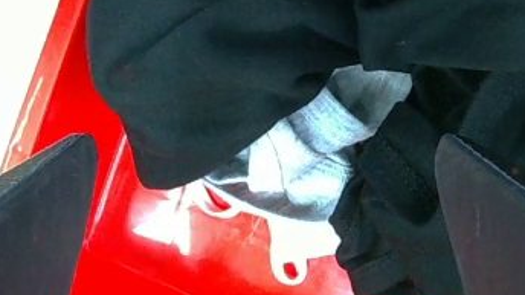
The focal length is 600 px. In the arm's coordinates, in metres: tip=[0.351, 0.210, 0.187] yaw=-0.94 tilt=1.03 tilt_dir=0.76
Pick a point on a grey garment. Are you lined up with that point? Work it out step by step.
Grey garment: pixel (293, 171)
Where the gripper would land, going straight down: (315, 154)
Offset right in the picture: about -0.010 m
Offset up in the picture: about -0.008 m
Picture right, in the arm's axes = (cos(yaw), sin(yaw)) = (cos(-0.94), sin(-0.94)) = (0.590, -0.808)
Picture up, in the arm's axes = (-sin(yaw), cos(yaw)) = (0.808, 0.590)
Move = offset right * picture right + offset up * picture up = -0.010 * (0.590, -0.808) + (-0.008) * (0.808, 0.590) = (-0.012, 0.003) m
Target = tip + move = (0.351, 0.210) + (-0.012, 0.003) = (0.339, 0.213) m
Length of the move = sqrt((-0.012)^2 + 0.003^2) = 0.012 m
Lined up (within 0.02 m)? 0.012 < 0.02, so yes
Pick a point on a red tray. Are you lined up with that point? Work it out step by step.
Red tray: pixel (176, 288)
Where the gripper would land, going straight down: (315, 154)
Offset right in the picture: about -0.088 m
Offset up in the picture: about -0.070 m
Picture right, in the arm's axes = (cos(yaw), sin(yaw)) = (cos(-0.94), sin(-0.94)) = (0.590, -0.808)
Picture up, in the arm's axes = (-sin(yaw), cos(yaw)) = (0.808, 0.590)
Move = offset right * picture right + offset up * picture up = -0.088 * (0.590, -0.808) + (-0.070) * (0.808, 0.590) = (-0.108, 0.030) m
Target = tip + move = (0.351, 0.210) + (-0.108, 0.030) = (0.243, 0.240) m
Length of the move = sqrt((-0.108)^2 + 0.030^2) = 0.112 m
Lined up (within 0.02 m)? 0.112 >= 0.02, so no
